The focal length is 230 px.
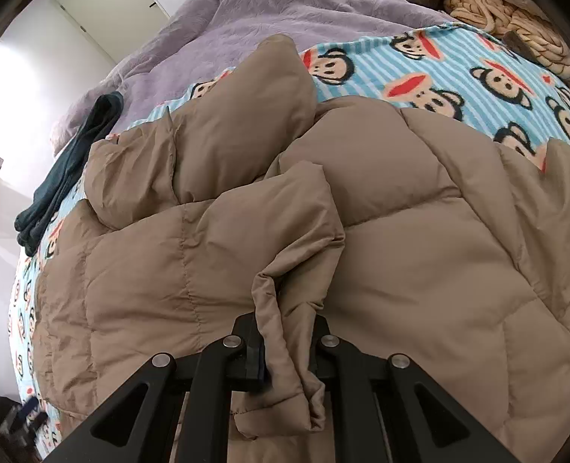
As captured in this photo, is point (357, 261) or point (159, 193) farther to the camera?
point (159, 193)

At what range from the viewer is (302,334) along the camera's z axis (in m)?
0.078

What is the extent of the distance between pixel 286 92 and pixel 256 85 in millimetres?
19

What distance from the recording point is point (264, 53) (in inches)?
4.83

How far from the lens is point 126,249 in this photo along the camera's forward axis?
0.124 m

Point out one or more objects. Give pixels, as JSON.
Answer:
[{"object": "dark teal garment", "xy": [68, 170]}, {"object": "bed", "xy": [248, 24]}]

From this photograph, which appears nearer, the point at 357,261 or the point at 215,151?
the point at 357,261

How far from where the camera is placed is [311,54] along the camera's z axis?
21.1cm

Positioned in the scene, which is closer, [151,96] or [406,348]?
[406,348]

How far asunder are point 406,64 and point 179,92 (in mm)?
308

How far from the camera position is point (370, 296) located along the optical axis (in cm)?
9.2

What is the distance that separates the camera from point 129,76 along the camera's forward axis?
16.17 inches

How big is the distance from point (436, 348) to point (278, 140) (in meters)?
0.132

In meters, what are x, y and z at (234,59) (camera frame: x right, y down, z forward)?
(-0.073, -0.259, 0.271)

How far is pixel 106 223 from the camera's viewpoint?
0.490 feet

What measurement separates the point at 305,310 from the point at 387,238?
0.163 ft

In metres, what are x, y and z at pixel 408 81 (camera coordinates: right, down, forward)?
(0.121, -0.148, 0.167)

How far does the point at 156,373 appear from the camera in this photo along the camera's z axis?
0.055 meters
